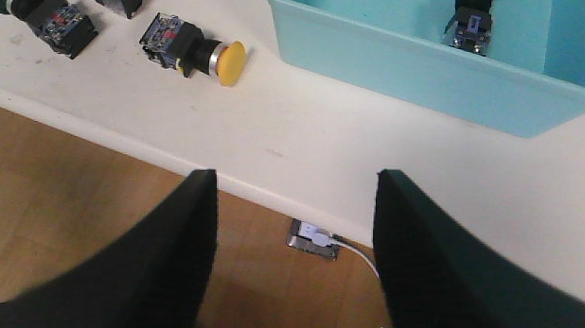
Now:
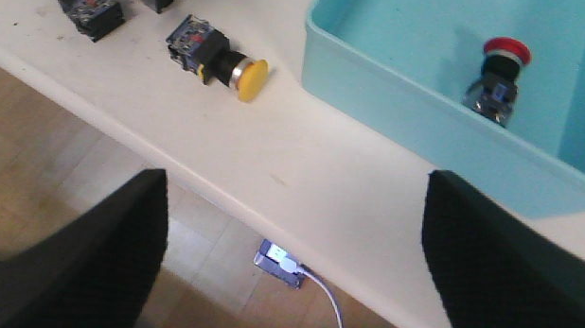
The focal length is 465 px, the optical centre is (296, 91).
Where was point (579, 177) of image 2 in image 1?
[561, 88]
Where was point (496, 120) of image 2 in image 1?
[475, 51]
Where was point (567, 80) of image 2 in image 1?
[544, 0]
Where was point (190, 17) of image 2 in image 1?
[159, 15]
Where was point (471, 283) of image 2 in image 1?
on the gripper
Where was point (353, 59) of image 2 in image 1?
[319, 20]
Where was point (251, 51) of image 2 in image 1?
[225, 36]
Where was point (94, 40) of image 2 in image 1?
[71, 57]
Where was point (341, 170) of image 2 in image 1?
[335, 133]
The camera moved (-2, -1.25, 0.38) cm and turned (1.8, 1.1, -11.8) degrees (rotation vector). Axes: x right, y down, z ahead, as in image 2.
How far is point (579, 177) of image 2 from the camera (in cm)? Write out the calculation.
Match in image 1: (561, 88)
Lens distortion: small
Without the rotation = (561, 88) rotated by (-1.8, -1.1, 11.8) degrees = (543, 155)
Shift in x = 543 - 579 = -36 px
Pixels from centre = 543 - 296 = 247 px
Depth = (focal length * move right - pixels from centre * move ahead) / shift = (465 * (-2) - 247 * 0.38) / (-36) = (-930 - 93.86) / (-36) = -1023.86 / (-36) = 28.4 cm
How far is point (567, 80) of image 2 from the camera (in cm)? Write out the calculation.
Match in image 1: (544, 0)
Lens distortion: small
Without the rotation = (544, 0) rotated by (-1.8, -1.1, 11.8) degrees = (543, 67)
Shift in x = 543 - 567 = -24 px
Pixels from centre = 543 - 296 = 247 px
Depth = (focal length * move right - pixels from centre * move ahead) / shift = (465 * (-2) - 247 * 0.38) / (-24) = (-930 - 93.86) / (-24) = -1023.86 / (-24) = 42.7 cm
